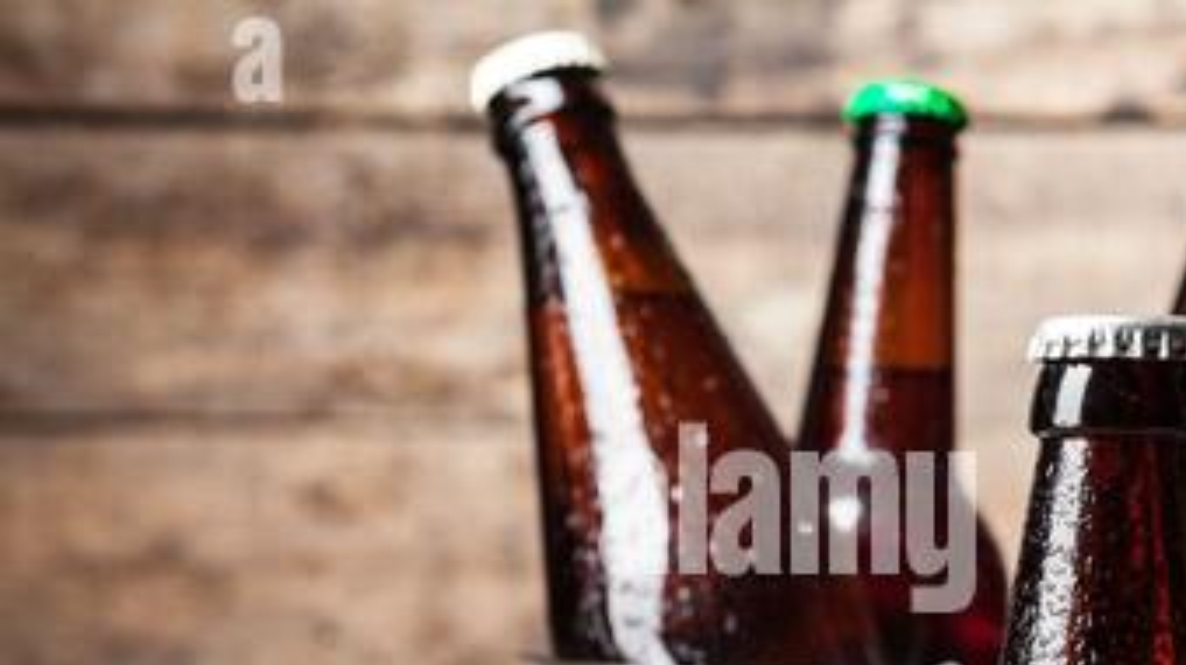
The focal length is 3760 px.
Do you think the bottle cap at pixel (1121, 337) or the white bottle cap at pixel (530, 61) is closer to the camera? the bottle cap
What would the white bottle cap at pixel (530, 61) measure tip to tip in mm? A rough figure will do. ~26 millimetres
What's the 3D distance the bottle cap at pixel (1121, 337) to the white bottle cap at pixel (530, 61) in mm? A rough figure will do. ~184 millimetres
